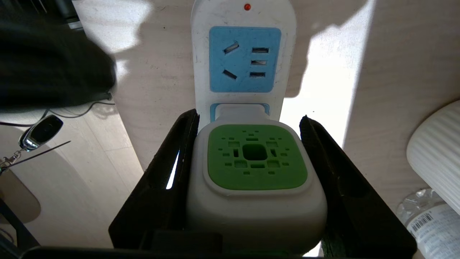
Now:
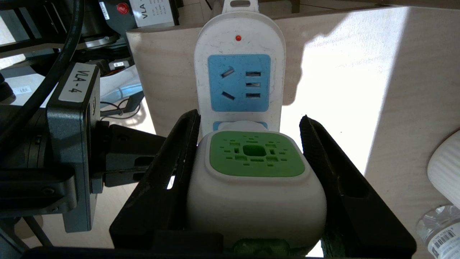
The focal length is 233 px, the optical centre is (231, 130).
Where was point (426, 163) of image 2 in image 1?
[405, 145]
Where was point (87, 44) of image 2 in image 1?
[70, 25]
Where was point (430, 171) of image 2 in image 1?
[409, 153]
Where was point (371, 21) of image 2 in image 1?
out of view
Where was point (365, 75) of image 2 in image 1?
[336, 47]
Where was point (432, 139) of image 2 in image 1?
[411, 119]
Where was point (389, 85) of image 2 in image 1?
[363, 59]
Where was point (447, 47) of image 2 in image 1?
[426, 15]
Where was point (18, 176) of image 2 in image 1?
out of view
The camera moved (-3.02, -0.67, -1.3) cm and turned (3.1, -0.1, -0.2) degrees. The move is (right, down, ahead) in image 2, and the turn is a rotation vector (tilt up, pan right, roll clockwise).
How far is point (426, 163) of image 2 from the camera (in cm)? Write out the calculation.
In image 1: (405, 145)
Lens distortion: small
Without the rotation = (405, 145) rotated by (-3.1, 0.1, 0.2) degrees = (406, 158)
Parallax in x = 406 - 426 = -20 px
Pixels from centre = 406 - 231 = 175 px
Depth = (focal length × move right - pixels from centre × move ahead) / parallax = (233 × (-3.02) - 175 × (-1.3)) / (-20) = (-703.66 - (-227.5)) / (-20) = -476.16 / (-20) = 23.8 cm
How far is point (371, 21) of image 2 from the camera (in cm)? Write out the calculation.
In image 1: out of view, so can't triangulate
Depth by eye ≈ 16.5 cm
